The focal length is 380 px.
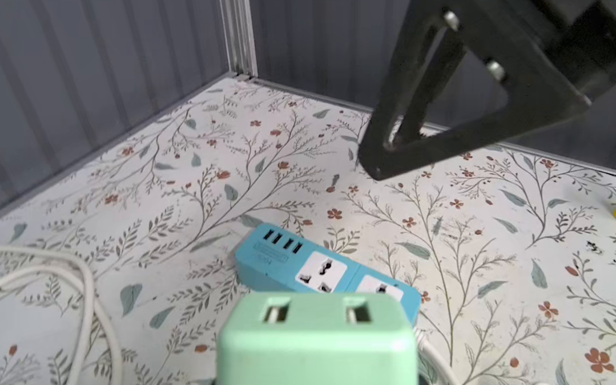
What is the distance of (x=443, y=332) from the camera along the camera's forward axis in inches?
12.33

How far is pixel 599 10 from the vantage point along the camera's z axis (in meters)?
0.11

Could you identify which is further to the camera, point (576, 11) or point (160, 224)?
point (160, 224)

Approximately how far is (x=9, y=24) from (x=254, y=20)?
37.1 centimetres

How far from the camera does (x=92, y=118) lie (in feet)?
1.77

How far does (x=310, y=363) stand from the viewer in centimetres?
7.0

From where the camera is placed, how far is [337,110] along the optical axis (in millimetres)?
578

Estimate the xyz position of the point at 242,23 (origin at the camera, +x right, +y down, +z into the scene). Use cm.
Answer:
(-11.7, -28.7, 68.8)

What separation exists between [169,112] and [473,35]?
549mm

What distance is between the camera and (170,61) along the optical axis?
62.3 cm

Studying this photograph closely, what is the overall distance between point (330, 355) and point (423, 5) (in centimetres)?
11.2

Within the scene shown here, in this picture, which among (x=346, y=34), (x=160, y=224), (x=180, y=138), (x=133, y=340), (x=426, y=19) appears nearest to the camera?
(x=426, y=19)

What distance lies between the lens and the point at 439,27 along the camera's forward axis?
13.2 centimetres

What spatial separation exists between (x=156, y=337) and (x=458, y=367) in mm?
238

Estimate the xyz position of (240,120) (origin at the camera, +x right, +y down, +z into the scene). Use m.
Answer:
(-0.100, -0.102, 0.570)

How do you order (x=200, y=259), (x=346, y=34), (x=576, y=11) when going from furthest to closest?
(x=346, y=34)
(x=200, y=259)
(x=576, y=11)

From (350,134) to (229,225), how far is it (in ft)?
0.70

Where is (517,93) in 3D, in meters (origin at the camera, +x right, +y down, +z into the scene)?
(0.067, -0.030, 0.121)

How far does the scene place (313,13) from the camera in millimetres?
622

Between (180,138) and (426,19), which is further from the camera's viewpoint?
(180,138)

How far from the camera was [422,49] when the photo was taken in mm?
142

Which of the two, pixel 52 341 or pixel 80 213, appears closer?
pixel 52 341

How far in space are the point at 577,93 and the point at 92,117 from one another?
1.886ft
